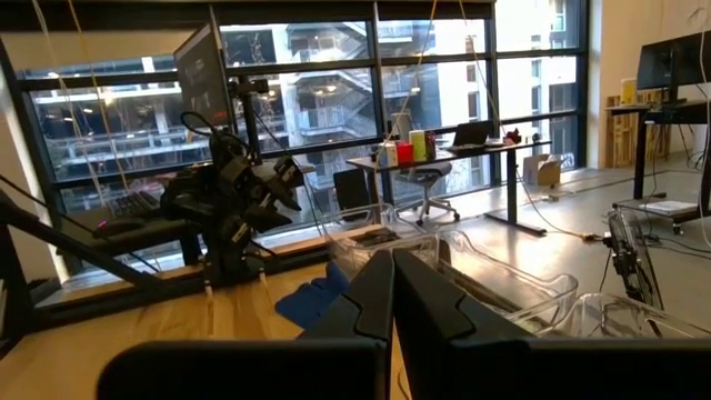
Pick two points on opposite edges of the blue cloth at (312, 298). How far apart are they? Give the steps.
Real size ≈ 13.1 cm
Endpoints: (287, 318), (344, 275)
Size in the image = √((344 - 287)² + (318 - 275)²) = 71 px
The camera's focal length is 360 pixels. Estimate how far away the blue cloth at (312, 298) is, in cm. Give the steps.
Depth = focal length · real size / size in the image = 360 · 13.1 / 71 = 66.4 cm
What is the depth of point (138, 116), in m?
3.21
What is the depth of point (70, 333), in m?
0.61
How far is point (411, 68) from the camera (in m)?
4.10
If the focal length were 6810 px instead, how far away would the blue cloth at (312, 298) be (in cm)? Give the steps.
Depth = focal length · real size / size in the image = 6810 · 13.1 / 71 = 1256.5 cm
